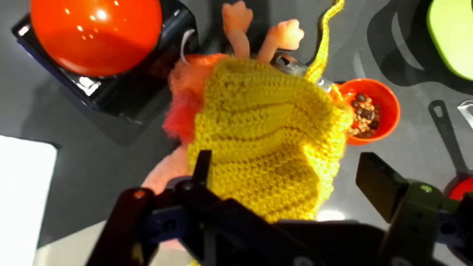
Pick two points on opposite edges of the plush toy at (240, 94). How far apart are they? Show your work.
Real size ≈ 17.4 cm
Edge pixels: (169, 77), (352, 122)
Size in pixels = sqrt((352 - 169)^2 + (122 - 77)^2) = 188 px
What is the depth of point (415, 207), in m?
0.096
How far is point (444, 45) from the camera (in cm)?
22.5
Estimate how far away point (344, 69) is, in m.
0.301
